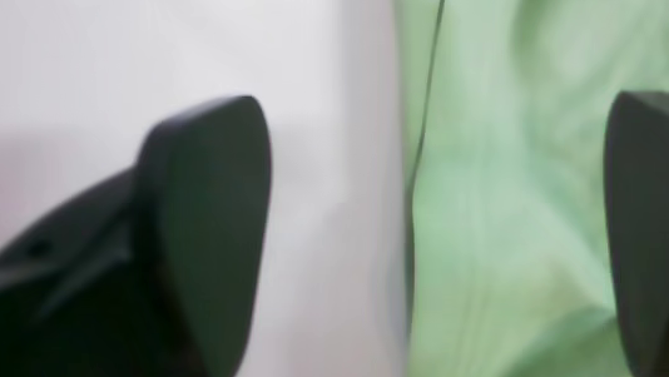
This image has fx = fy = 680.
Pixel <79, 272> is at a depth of 8.1 centimeters.
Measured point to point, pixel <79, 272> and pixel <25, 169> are 22.9 centimeters apart.
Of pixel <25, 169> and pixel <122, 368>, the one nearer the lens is pixel <122, 368>.
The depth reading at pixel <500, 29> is 18.9 centimeters.
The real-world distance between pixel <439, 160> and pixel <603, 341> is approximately 7.3 centimeters.
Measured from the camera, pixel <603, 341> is 19.1 centimeters away.
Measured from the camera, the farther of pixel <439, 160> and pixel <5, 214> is pixel <5, 214>.
